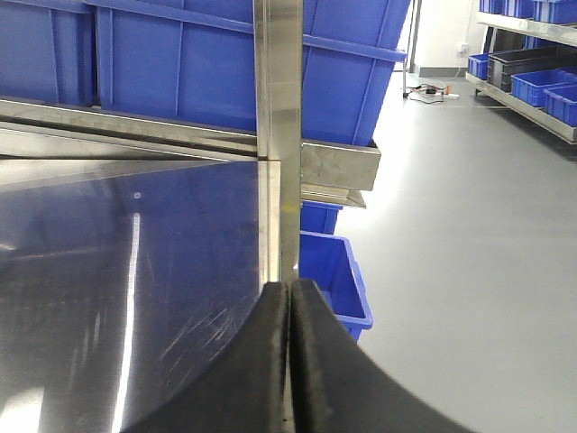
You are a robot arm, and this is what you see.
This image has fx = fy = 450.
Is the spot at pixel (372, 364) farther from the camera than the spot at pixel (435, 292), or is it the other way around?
The spot at pixel (435, 292).

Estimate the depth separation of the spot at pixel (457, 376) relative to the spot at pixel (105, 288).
Approximately 89.1 cm.

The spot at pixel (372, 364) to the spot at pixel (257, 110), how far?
Approximately 57.1 cm.

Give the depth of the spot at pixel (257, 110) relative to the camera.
Approximately 62.6 cm.

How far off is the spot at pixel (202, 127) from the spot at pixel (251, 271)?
Approximately 34.3 cm.

